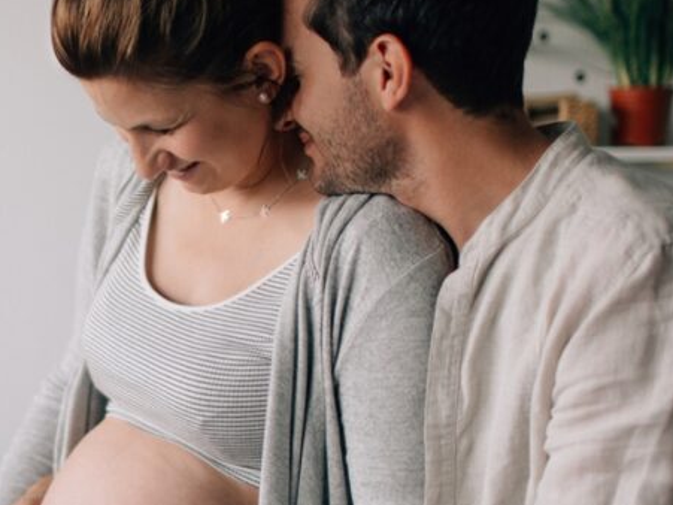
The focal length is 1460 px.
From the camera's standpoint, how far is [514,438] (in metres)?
1.14

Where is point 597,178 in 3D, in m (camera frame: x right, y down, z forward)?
(0.20, -0.06, 1.15)

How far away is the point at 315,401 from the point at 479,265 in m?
0.20

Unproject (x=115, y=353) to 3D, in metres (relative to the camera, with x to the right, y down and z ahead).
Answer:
(-0.22, 0.10, 1.46)

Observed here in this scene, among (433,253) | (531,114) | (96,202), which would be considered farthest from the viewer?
(531,114)

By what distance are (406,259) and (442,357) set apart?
0.10 metres

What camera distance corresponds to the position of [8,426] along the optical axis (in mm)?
2718

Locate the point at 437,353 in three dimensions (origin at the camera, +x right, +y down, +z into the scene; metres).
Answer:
(0.08, 0.08, 1.19)

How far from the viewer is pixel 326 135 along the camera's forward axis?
4.11 ft

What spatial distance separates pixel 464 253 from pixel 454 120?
0.37ft

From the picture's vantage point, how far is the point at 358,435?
4.06ft

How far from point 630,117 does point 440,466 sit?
1543 mm

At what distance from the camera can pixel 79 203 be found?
2710 mm

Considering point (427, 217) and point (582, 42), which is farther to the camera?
point (582, 42)

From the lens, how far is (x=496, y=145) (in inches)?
47.9

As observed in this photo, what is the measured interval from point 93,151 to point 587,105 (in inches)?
35.3

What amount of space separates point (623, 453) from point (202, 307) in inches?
19.4

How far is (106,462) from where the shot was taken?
142cm

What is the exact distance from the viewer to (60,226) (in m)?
2.70

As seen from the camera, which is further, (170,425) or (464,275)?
(170,425)

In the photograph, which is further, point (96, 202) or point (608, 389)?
point (96, 202)

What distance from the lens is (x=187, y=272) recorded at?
145cm

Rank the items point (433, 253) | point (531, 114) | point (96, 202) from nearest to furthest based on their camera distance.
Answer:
point (433, 253) → point (96, 202) → point (531, 114)
